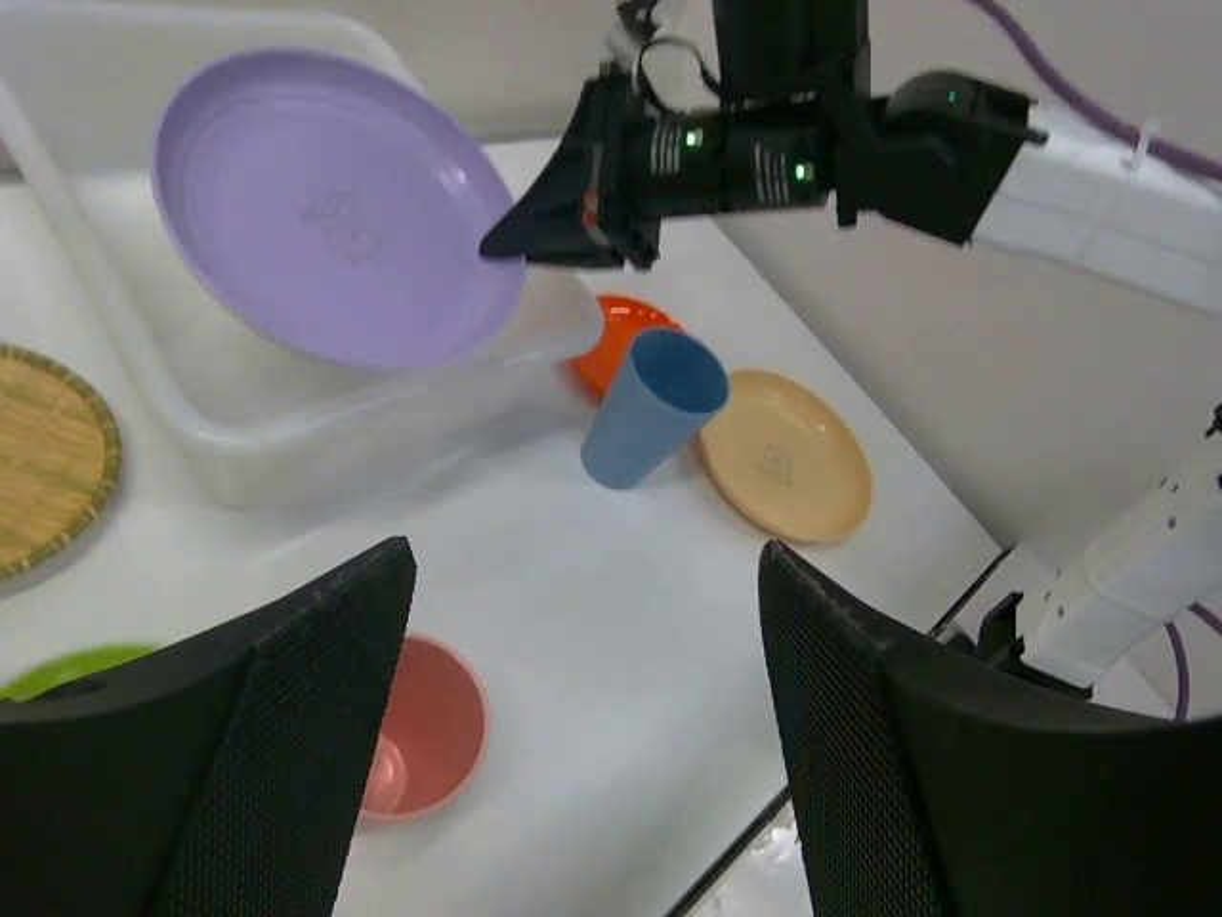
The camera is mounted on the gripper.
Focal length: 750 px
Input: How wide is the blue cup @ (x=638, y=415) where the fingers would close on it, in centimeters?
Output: Roughly 7.1 cm
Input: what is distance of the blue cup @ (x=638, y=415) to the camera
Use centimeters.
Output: Roughly 55.9 cm
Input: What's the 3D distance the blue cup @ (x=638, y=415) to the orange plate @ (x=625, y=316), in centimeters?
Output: Roughly 23.1 cm
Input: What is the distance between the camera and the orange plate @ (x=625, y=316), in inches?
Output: Roughly 29.9 in
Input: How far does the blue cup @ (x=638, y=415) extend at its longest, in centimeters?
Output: Roughly 13.9 cm
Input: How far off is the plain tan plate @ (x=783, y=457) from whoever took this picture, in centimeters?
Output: Roughly 75.0 cm
